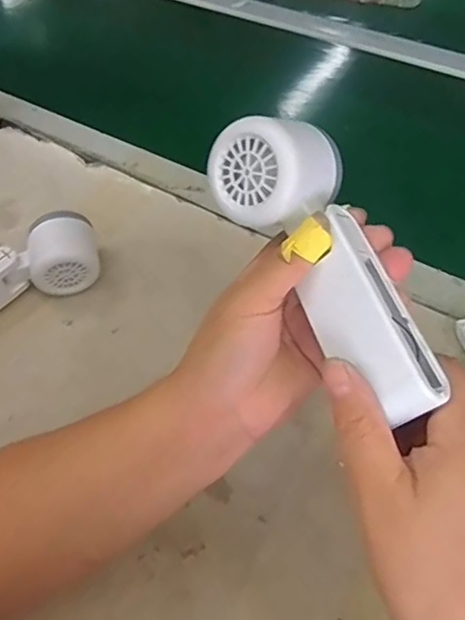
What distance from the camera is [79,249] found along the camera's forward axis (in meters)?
0.448

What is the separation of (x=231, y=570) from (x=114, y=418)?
141 mm

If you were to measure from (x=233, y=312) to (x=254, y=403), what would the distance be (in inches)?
1.83

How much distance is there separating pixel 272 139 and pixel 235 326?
9.5cm

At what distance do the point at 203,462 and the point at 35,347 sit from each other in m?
0.218

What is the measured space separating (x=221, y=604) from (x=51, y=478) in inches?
5.48

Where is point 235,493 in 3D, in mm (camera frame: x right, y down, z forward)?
(0, 120, 392)

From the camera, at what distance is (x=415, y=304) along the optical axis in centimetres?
47.4

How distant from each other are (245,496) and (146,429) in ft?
0.436

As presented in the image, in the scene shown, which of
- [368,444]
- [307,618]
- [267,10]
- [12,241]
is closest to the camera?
[368,444]

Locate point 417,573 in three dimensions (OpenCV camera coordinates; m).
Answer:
(0.069, 0.097, 0.231)

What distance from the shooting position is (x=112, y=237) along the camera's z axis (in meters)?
0.514

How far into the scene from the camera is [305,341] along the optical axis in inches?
12.04

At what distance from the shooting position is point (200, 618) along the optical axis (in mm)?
358

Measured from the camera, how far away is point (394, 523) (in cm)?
23.5

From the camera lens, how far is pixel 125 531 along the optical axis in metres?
0.305

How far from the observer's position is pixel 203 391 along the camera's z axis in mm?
279

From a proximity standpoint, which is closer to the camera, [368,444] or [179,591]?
[368,444]

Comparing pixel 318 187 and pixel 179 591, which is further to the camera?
pixel 179 591

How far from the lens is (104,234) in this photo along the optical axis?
0.516 metres

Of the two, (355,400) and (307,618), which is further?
(307,618)

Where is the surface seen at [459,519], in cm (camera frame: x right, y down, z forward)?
(8.5, 7.7, 22.9)

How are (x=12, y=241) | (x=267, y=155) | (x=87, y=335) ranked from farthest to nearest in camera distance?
(x=12, y=241) → (x=87, y=335) → (x=267, y=155)
